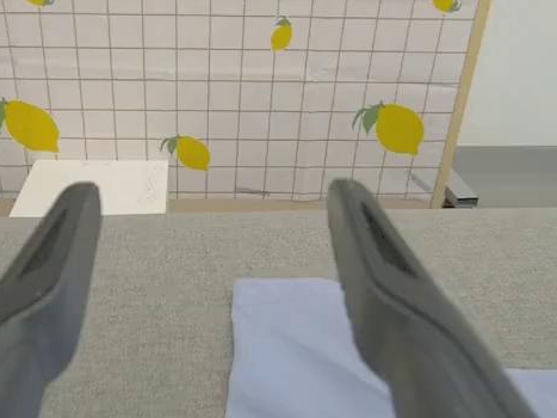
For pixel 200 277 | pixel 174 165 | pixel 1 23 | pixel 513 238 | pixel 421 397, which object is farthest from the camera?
pixel 174 165

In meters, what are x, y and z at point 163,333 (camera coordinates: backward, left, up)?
(-0.324, 0.064, -0.069)

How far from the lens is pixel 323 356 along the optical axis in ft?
1.052

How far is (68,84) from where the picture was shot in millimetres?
836

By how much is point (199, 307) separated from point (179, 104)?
0.591 meters

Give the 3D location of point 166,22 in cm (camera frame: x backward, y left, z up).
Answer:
(-80.9, 16.1, 27.1)

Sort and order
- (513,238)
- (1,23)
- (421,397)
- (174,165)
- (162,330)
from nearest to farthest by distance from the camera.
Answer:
(421,397) < (162,330) < (513,238) < (1,23) < (174,165)

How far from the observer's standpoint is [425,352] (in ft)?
0.251

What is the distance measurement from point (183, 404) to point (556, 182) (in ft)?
3.777

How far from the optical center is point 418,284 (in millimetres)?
86

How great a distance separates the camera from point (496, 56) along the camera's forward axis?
1106 millimetres

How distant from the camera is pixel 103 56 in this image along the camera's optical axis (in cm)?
82.1

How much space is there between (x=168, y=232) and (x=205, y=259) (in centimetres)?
4.5

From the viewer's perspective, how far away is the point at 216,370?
0.306 meters

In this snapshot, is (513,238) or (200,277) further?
(513,238)

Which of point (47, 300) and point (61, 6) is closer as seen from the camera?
point (47, 300)

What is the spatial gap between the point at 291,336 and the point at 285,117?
0.632 meters

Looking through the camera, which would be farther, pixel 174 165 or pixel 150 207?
pixel 174 165

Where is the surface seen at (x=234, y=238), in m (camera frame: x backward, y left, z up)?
(-0.416, 0.032, -0.020)

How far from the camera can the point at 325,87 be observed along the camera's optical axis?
0.906 meters

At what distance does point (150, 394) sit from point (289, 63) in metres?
0.670

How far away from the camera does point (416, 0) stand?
2.798ft

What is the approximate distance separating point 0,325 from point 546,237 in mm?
446
